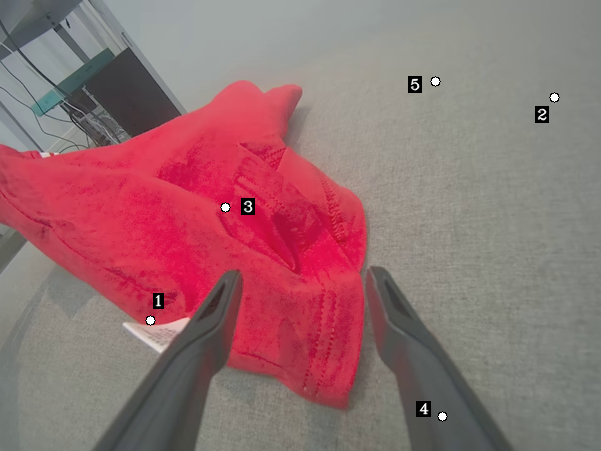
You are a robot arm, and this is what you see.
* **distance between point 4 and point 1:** 14.1 cm.
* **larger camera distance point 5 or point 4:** Point 5.
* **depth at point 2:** 16.1 cm.
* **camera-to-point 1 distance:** 15.3 cm.
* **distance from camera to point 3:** 16.9 cm.
